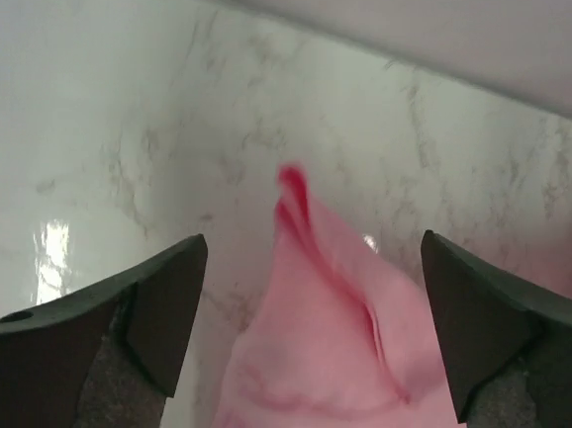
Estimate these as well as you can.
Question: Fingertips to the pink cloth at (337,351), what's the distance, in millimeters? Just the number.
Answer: 256

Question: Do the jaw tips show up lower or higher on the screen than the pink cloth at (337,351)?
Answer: higher

